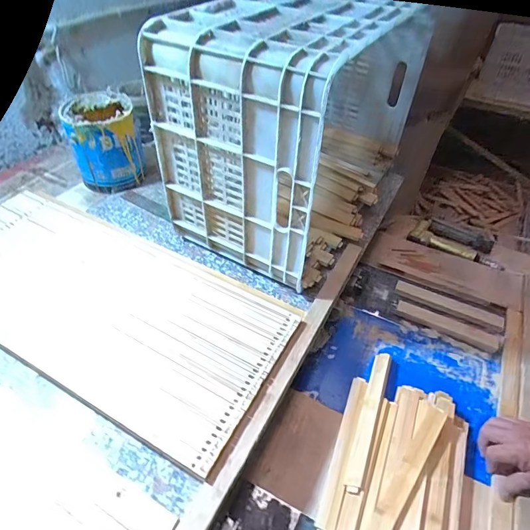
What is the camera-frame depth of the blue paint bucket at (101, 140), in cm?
86.4
